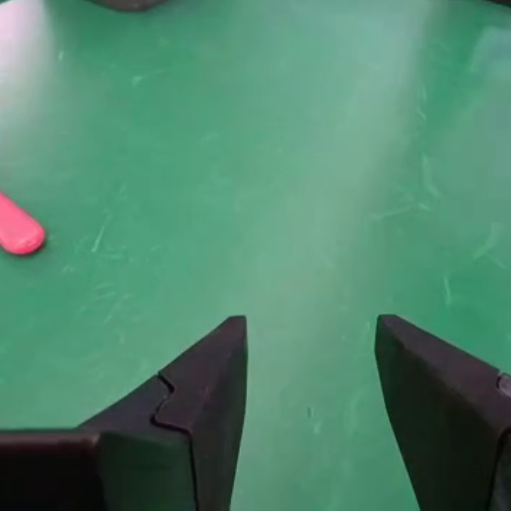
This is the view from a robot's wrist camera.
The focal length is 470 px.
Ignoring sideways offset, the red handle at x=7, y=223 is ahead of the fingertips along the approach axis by 125 millimeters.
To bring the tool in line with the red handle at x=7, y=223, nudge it left.
